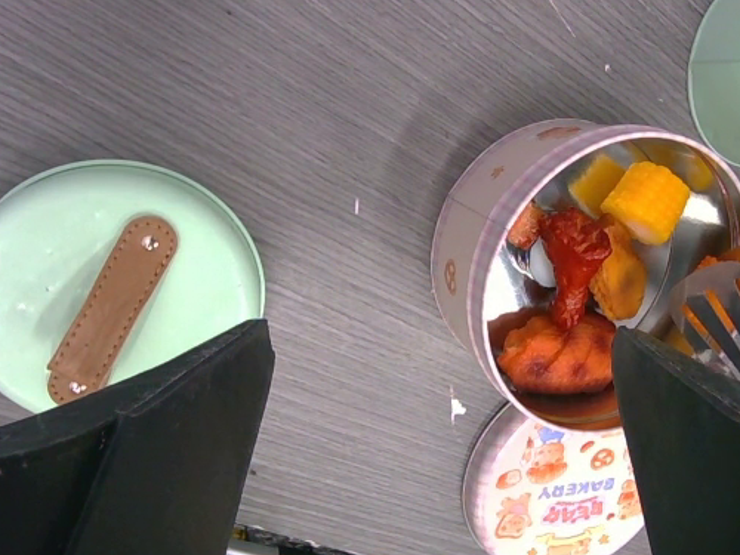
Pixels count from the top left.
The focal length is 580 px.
Suppose the arm on whichever side of the frame is closer handles the printed bakery lid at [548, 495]. Is that the left-side arm?
=> no
If this photo were flipped left to right, which half would the printed bakery lid appear in, right or left?
=> left
